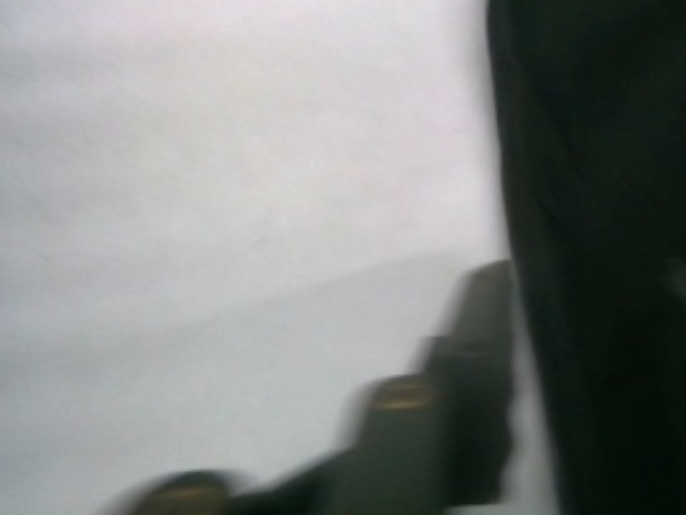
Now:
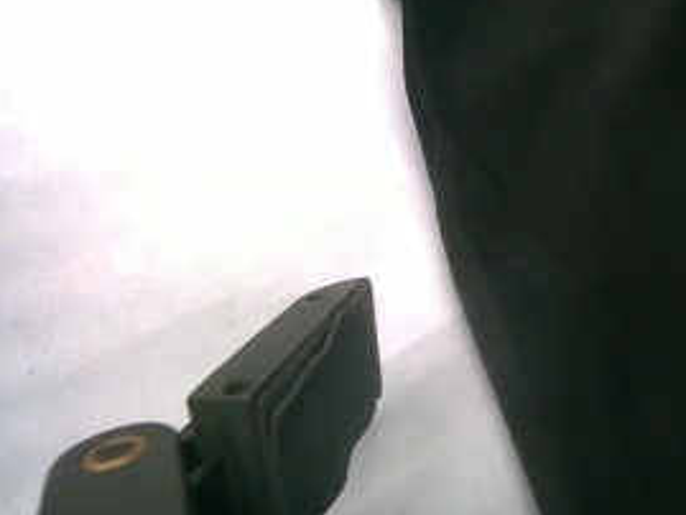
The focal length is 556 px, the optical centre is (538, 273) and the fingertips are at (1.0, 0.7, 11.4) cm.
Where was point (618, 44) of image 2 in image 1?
out of view
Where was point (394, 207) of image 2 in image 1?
[454, 148]
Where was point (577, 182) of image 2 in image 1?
[649, 156]
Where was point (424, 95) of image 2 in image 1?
[507, 35]
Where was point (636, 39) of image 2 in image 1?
out of view
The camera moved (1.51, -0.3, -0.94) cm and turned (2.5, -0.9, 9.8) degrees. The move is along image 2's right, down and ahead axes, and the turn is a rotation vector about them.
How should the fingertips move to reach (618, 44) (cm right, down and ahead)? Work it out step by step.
Match in image 1: out of view, so can't triangulate
Depth by eye ≈ 16.6 cm
Right of the camera = (x - centre x) × depth / focal length = (618 - 538) × 16.6 / 556 = 2.4 cm
Down from the camera = (y - centre y) × depth / focal length = (44 - 273) × 16.6 / 556 = -6.8 cm
From the fingertips = (right, down, depth) - fingertips = (2.4, -6.8, 16.6) - (1.0, 0.7, 11.4) = (1.4, -7.5, 5.2) cm
Would closing now pinch that exact spot? no
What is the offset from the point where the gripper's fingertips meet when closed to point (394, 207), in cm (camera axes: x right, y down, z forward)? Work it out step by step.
Match in image 1: (454, 148)
Lens distortion: small
With the camera's turn undone = (454, 148) rotated by (-2.5, 0.9, -9.8) degrees = (446, 189)
Disparity in x = 446 - 394 = 52 px
Pixels from centre = 446 - 538 = -92 px
Depth = (focal length × move right - pixels from centre × move ahead) / disparity = (556 × 1.51 - (-92) × (-0.94)) / 52 = (839.56 - 86.48) / 52 = 753.08 / 52 = 14.5 cm
Right of the camera = (x - centre x) × depth / focal length = (394 - 538) × 14.5 / 556 = -3.8 cm
Down from the camera = (y - centre y) × depth / focal length = (207 - 273) × 14.5 / 556 = -1.7 cm
From the fingertips = (right, down, depth) - fingertips = (-3.8, -1.7, 14.5) - (1.0, 0.7, 11.4) = (-4.8, -2.4, 3.1) cm
Would closing now pinch that exact spot? no
